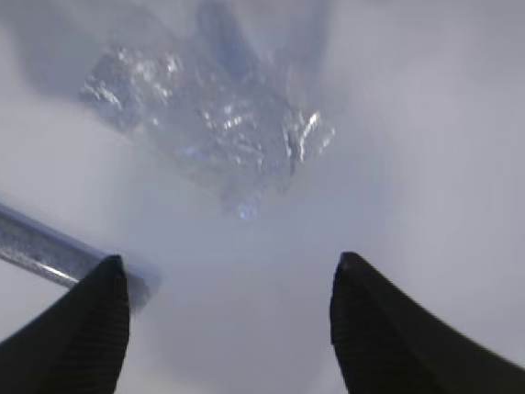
How far away from the viewer does the crumpled plastic sheet at (213, 121) sit? (Unit: inches)
7.0 in
Give the two-axis move, ignoring depth, that centers the gripper on the crumpled plastic sheet at (213, 121). (Unit: inches)
Left 0.2 in and up 0.7 in
How far is the silver pen at (25, 236) laterally from where the fingertips are? (Unit: inches)
Left 3.1 in
Along the line the hand is pointing, how far ahead of the fingertips does the silver pen at (25, 236) lie? (Unit: inches)
2.2 in
